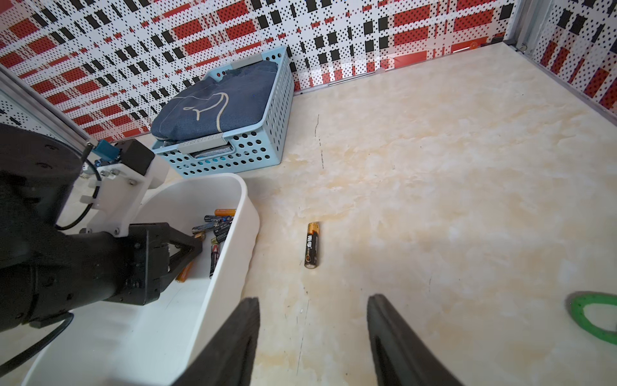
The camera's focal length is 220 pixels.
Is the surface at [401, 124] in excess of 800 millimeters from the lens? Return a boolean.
false
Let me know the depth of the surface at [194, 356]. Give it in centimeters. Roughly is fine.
Looks like 17 centimeters.
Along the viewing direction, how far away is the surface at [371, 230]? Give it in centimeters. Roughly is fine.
The depth is 25 centimeters.
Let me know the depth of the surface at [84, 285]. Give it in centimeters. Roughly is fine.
Roughly 17 centimeters.
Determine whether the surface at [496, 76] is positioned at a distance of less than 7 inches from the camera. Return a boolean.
false
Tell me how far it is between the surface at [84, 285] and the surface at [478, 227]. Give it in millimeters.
It comes to 356 millimeters.
